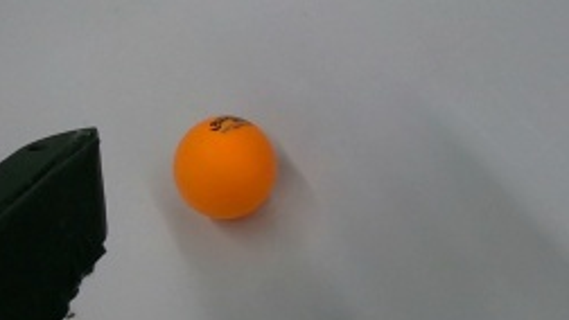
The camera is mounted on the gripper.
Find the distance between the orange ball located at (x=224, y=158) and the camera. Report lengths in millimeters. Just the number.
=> 177
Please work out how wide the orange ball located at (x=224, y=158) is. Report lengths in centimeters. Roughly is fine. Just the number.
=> 4
